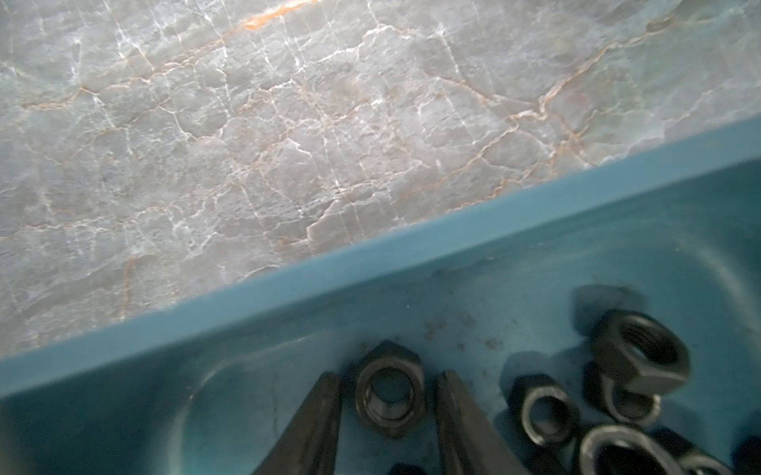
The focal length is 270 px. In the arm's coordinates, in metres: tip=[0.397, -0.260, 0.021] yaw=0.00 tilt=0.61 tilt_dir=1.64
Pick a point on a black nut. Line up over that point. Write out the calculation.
Black nut: pixel (537, 393)
Spot straight below the gripper: (383, 384)
Gap right in the image ≈ 0.051 m
Gap up in the image ≈ 0.001 m
Image right, in the arm's axes = (cos(yaw), sin(yaw)) = (cos(0.00), sin(0.00)) = (1.000, 0.000)
Image up, in the arm's axes = (-sin(yaw), cos(yaw)) = (0.000, 1.000)
Move = gap right × image right + gap up × image up = 0.051 × (1.000, 0.000) + 0.001 × (0.000, 1.000) = (0.051, 0.001) m
New position = tip + move = (0.397, -0.260) + (0.051, 0.001) = (0.448, -0.259) m
Distance to move = √(0.051² + 0.001²) = 0.051 m
Lined up to begin with (within 0.02 m)? 0.051 ≥ 0.02, so no
